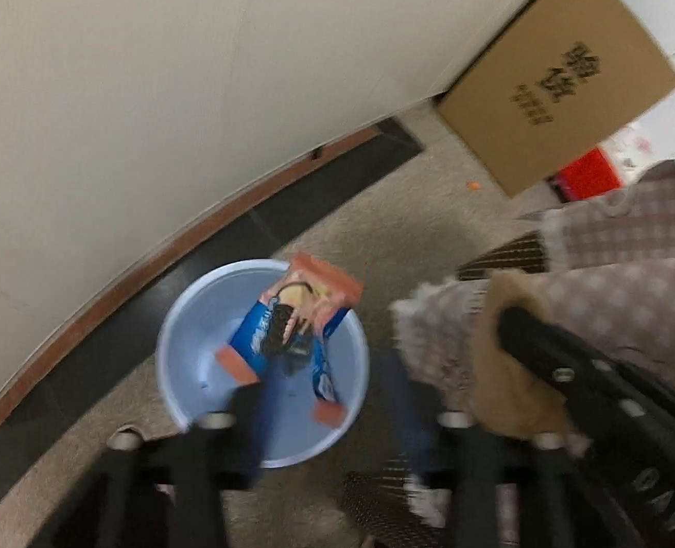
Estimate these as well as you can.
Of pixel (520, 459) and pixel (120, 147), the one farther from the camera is pixel (120, 147).
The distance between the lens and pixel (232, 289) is 40.5cm.
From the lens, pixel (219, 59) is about 25.4cm away.
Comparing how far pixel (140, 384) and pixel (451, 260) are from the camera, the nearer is pixel (140, 384).
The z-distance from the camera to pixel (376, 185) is 80.5cm.
